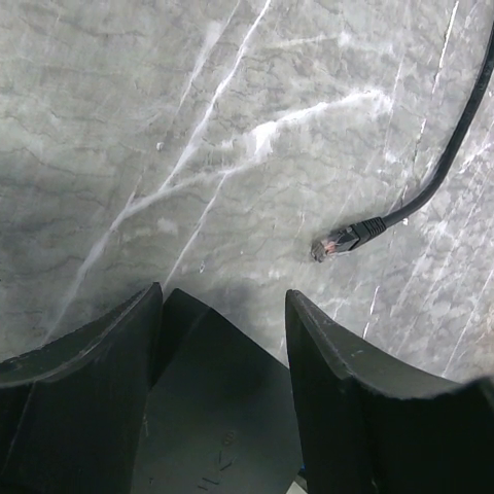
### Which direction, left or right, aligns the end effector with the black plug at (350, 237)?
Right.

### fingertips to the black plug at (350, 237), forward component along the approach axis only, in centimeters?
5.0 cm.

